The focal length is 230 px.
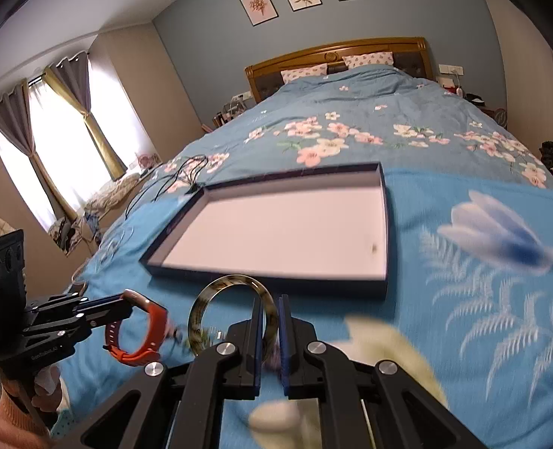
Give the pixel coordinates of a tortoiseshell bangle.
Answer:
[207,300]

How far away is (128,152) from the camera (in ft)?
7.339

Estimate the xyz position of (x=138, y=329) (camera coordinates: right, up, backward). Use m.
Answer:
(-0.163, -0.120, -0.216)

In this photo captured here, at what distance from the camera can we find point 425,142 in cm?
53.7

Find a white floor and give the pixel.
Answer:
[267, 273]

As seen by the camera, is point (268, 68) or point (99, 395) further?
point (268, 68)

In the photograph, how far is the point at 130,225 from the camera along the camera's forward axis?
1.561ft

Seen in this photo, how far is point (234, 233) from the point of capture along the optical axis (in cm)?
30.4

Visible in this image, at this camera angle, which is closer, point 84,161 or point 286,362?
point 286,362

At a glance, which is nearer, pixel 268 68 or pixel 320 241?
pixel 320 241

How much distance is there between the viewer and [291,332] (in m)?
0.085

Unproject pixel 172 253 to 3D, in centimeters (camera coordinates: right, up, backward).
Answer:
(-15.4, -4.1, -31.7)

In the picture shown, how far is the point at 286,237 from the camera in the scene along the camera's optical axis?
0.862ft

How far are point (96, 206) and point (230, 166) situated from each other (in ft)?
6.273

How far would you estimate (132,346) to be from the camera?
0.197m

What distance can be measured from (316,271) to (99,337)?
30.4 centimetres

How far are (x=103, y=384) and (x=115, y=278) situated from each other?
0.201 meters

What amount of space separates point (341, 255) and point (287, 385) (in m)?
0.169

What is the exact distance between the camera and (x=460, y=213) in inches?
7.82
